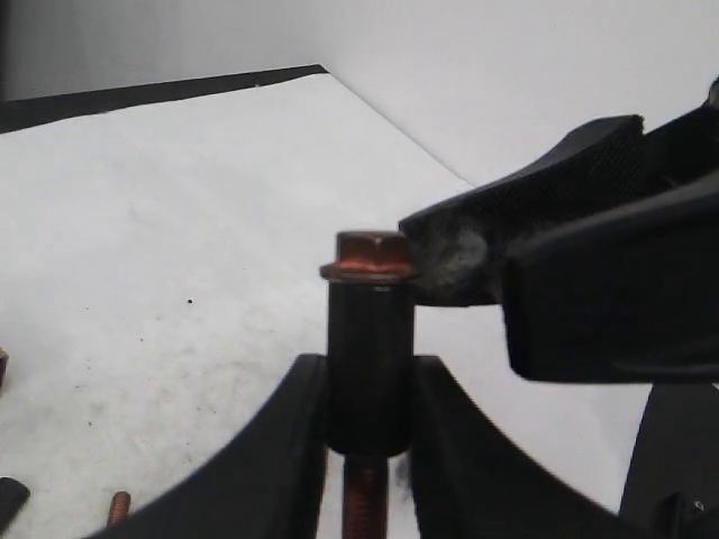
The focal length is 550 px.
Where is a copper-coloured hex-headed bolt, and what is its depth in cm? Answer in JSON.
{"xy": [371, 256], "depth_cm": 10.9}
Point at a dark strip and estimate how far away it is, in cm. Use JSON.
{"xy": [158, 94], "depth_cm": 60.6}
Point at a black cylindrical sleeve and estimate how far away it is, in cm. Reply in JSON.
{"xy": [370, 338], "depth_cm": 10.4}
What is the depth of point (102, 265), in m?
0.419
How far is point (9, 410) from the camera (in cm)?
32.1
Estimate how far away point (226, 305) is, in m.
0.443
